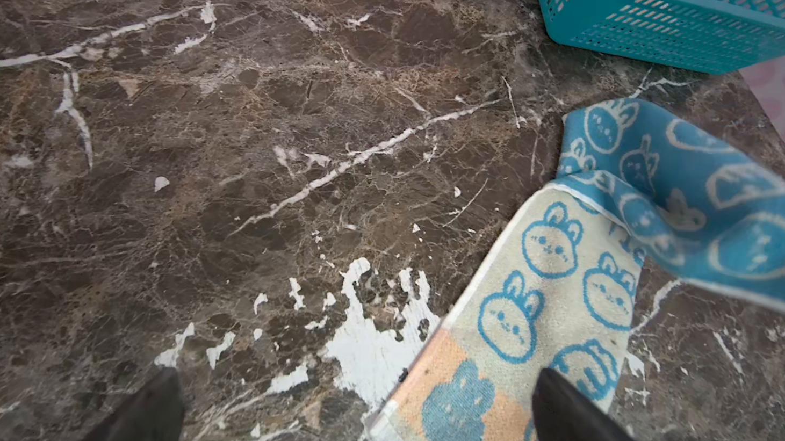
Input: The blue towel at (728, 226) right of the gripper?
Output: yep
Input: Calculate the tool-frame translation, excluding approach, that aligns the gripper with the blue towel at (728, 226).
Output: 278 mm right; 58 mm down
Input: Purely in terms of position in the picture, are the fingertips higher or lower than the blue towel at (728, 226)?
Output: lower
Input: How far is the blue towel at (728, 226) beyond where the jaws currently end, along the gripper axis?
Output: roughly 158 mm
